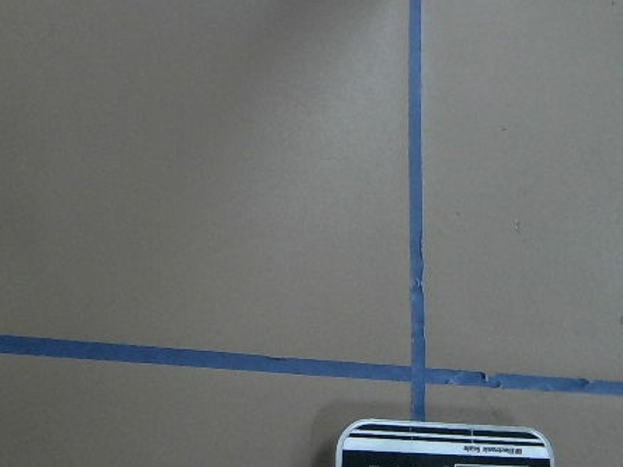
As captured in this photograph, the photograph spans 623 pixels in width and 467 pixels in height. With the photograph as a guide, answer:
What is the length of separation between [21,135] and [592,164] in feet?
1.361

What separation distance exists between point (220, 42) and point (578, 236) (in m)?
0.299

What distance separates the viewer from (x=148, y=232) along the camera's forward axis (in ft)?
1.312

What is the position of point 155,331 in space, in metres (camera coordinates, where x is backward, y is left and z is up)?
(-0.388, 0.094, -0.059)

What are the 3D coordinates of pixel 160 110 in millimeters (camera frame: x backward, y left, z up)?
(-421, 98, 80)

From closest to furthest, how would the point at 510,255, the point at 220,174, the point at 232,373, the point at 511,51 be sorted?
the point at 232,373
the point at 220,174
the point at 510,255
the point at 511,51

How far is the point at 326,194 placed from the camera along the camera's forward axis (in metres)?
0.443

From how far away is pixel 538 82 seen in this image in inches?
20.47

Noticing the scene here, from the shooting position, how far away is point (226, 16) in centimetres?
45.1

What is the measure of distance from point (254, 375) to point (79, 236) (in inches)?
5.33

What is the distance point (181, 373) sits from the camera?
1.269ft

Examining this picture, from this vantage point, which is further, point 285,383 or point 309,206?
point 309,206

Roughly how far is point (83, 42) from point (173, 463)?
10.54 inches

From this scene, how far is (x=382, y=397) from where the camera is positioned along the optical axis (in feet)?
1.386

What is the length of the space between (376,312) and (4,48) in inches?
11.42

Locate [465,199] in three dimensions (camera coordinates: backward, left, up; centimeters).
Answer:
(-47.4, -11.0, 2.4)

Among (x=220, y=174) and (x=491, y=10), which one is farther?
(x=491, y=10)

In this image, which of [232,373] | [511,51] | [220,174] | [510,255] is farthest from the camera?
[511,51]

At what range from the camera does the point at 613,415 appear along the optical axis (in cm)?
47.0

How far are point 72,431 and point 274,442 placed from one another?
117 millimetres

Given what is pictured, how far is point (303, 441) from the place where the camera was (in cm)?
40.0

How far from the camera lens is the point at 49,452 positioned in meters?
0.356

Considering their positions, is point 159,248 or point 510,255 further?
point 510,255
